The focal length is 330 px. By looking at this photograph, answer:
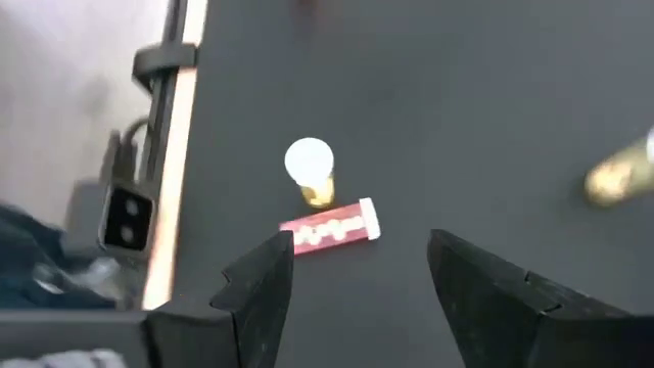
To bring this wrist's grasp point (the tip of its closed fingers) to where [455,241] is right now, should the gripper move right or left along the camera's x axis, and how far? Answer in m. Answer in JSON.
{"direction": "right", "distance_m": 0.025}

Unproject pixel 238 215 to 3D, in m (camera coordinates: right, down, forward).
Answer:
(-0.065, 0.021, 0.242)

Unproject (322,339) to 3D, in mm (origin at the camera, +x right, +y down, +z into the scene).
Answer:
(-4, 98, 209)

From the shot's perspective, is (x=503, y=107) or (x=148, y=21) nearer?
(x=503, y=107)

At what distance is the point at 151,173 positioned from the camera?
258 millimetres

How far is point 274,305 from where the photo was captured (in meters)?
0.08

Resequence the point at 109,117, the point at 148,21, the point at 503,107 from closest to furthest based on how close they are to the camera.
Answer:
the point at 503,107
the point at 109,117
the point at 148,21

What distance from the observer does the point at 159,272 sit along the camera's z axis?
9.06 inches

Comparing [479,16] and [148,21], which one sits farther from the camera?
[148,21]

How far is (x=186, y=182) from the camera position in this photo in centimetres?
25.4

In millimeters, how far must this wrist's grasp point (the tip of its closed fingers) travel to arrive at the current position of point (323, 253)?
123

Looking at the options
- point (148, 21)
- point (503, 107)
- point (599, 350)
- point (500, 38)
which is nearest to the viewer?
point (599, 350)

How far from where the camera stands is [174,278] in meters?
0.23

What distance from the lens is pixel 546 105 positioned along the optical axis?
254mm

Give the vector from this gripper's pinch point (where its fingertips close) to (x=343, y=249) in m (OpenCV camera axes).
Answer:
(0.000, 0.025, 0.119)

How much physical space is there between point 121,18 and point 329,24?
1675mm

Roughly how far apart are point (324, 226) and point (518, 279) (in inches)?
5.86

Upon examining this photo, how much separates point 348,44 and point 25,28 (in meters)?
2.01

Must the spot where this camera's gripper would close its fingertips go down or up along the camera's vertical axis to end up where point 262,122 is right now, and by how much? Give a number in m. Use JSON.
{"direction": "up", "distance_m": 0.070}

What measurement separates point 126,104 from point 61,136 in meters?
0.28

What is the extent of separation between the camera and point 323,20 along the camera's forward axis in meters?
0.30

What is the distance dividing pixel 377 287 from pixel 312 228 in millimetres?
59

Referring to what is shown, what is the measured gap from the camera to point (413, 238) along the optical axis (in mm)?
227

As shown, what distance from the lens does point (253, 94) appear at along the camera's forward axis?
0.908 ft

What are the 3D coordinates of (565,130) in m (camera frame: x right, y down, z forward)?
(0.178, -0.042, 0.246)

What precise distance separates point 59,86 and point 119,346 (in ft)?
6.01

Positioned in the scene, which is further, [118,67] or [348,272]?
[118,67]
